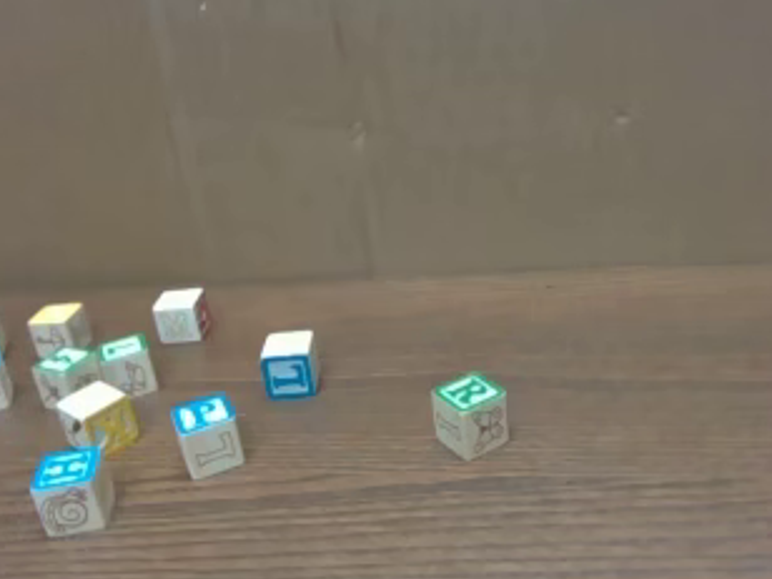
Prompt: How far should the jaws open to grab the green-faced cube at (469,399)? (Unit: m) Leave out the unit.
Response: 0.038

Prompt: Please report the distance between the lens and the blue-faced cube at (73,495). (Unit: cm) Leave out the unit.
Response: 39.3

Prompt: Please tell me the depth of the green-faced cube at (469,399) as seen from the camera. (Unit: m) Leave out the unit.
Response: 0.417

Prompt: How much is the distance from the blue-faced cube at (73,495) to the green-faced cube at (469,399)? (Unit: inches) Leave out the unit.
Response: 7.9

